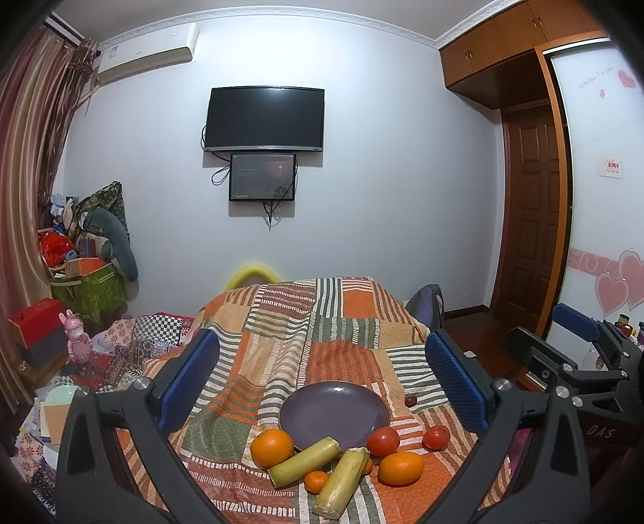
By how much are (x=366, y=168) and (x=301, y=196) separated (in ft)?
1.576

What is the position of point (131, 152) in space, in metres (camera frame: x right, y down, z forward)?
(-1.325, -0.737, 1.200)

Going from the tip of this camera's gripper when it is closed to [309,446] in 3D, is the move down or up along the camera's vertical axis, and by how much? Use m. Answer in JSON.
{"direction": "down", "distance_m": 0.261}

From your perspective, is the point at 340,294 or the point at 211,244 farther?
the point at 211,244

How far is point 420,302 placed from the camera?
1663 mm

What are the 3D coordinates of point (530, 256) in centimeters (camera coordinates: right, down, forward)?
(175.2, -2.7, 155.3)

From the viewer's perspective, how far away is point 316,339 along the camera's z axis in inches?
26.14

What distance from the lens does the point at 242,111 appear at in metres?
1.272

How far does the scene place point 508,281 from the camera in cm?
181.6

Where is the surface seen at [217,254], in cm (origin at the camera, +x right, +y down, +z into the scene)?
(-68.4, -3.9, 150.1)

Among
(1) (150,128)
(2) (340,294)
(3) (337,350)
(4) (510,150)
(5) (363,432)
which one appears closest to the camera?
(5) (363,432)

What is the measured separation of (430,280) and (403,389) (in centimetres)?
161.7

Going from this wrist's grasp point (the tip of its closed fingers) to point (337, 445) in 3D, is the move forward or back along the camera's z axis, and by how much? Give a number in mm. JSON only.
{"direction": "forward", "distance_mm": 146}

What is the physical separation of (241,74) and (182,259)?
4.335ft

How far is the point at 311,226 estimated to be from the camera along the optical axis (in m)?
1.596

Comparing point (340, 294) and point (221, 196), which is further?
point (221, 196)

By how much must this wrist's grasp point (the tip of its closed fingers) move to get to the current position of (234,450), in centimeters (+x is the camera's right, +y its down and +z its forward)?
(-13.8, 26.1, 15.3)

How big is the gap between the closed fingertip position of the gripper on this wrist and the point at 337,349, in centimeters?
52.3

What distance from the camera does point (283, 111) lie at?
1.327m

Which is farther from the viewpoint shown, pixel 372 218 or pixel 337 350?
pixel 372 218

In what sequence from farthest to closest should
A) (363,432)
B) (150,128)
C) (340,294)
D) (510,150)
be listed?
(510,150) > (150,128) > (340,294) > (363,432)

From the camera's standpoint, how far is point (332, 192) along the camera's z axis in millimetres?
1573

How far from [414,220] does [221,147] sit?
1.422 metres

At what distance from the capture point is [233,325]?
656 millimetres

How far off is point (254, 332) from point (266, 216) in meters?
1.000

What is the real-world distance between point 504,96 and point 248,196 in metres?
2.272

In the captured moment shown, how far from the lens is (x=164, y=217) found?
136.7 cm
